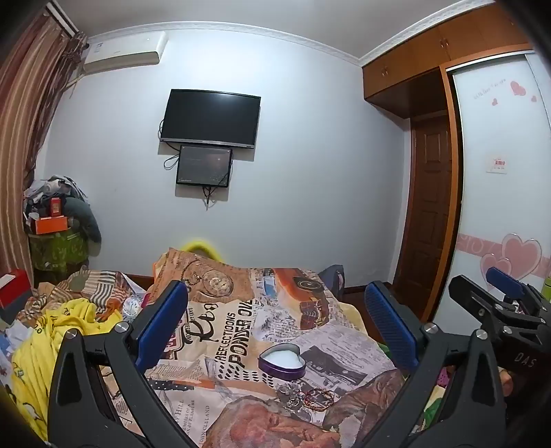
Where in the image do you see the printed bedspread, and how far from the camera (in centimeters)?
(240,320), 54.2 centimeters

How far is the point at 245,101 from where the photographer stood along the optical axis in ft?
4.721

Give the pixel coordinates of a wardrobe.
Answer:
(499,172)

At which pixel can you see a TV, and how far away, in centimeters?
[209,118], 138.8 centimeters

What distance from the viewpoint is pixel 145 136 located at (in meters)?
1.327

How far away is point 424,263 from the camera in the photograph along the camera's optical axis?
5.701ft

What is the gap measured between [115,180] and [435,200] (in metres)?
2.873

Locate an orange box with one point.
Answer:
[50,223]

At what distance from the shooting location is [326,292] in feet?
2.910

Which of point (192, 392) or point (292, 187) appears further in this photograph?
point (292, 187)

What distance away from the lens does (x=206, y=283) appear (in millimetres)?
769

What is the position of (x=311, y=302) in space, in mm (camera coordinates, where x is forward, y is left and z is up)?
(799, -140, -320)

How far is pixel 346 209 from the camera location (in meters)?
1.910

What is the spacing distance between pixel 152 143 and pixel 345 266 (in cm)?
206.1

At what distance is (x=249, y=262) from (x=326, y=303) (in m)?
1.035

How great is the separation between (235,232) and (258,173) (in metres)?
0.496

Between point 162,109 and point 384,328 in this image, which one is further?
point 162,109

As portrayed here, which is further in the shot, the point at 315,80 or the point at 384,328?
the point at 315,80

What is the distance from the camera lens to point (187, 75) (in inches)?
52.22

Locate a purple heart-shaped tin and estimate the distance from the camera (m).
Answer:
[282,360], 0.396 m

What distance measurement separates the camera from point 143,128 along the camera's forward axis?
4.286 ft

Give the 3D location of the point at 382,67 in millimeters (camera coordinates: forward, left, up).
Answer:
(1432, -1016, 1479)
